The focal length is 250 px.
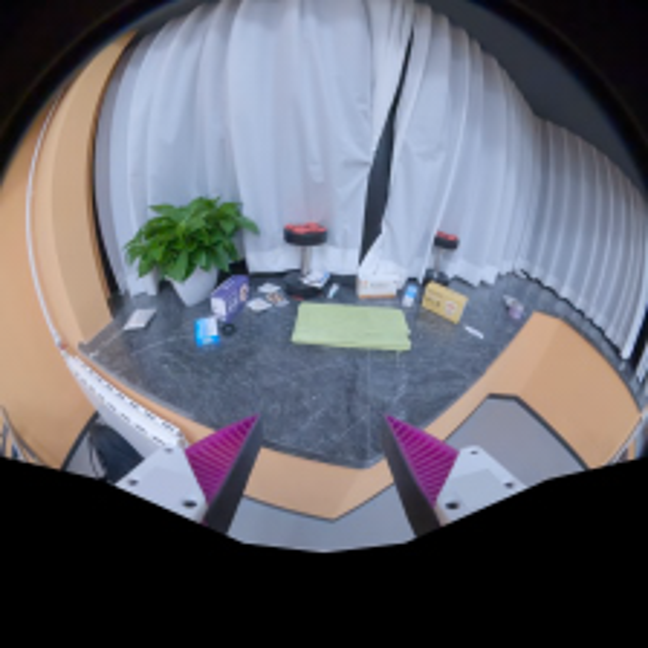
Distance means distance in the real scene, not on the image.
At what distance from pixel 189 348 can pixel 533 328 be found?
166.1cm

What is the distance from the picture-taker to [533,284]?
4.723ft

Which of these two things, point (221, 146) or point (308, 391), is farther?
point (221, 146)

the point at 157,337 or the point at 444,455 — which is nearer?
the point at 444,455

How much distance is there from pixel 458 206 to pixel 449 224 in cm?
10.2

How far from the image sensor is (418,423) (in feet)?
1.759

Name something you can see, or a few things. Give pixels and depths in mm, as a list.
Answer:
- grey table (290, 391): 601 mm
- green towel (354, 331): 795 mm

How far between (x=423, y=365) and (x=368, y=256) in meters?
0.499

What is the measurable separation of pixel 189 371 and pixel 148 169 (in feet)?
2.494

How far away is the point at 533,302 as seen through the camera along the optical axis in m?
1.180

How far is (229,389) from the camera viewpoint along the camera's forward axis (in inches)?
23.21

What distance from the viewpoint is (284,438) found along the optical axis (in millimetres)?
492

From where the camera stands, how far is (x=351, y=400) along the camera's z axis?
23.24 inches

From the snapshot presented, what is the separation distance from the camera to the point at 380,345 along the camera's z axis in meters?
0.752

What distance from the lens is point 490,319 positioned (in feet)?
3.117

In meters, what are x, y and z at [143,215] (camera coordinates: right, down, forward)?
(-0.706, -0.419, 0.724)

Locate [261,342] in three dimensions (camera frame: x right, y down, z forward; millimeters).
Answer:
(-188, 59, 745)
